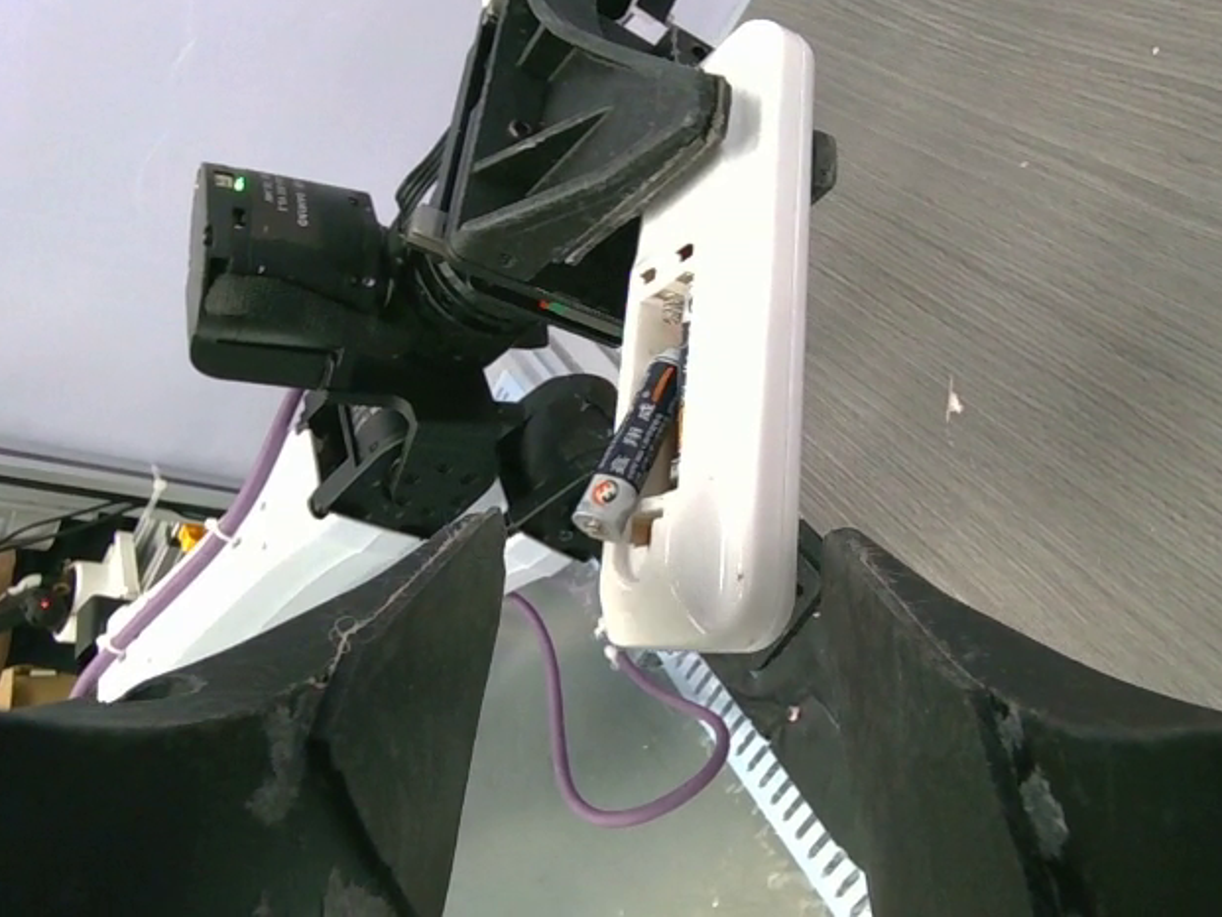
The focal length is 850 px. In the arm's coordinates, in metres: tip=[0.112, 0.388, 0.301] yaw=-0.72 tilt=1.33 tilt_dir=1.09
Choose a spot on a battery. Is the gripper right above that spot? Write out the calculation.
Battery: at (611, 498)
Going straight down, the gripper lands at: (679, 548)
Offset right in the picture: about -0.016 m
Offset up in the picture: about 0.012 m
Picture right, in the arm's axes = (cos(yaw), sin(yaw)) = (cos(-0.72), sin(-0.72)) = (0.752, -0.659)
Picture up, in the arm's axes = (-sin(yaw), cos(yaw)) = (0.659, 0.752)
Move = offset right * picture right + offset up * picture up = -0.016 * (0.752, -0.659) + 0.012 * (0.659, 0.752) = (-0.004, 0.020) m
Target = tip + move = (0.112, 0.388) + (-0.004, 0.020) = (0.108, 0.408) m
Length of the move = sqrt((-0.004)^2 + 0.020^2) = 0.02040 m
Lined up (within 0.02 m)? 0.02040 >= 0.02, so no
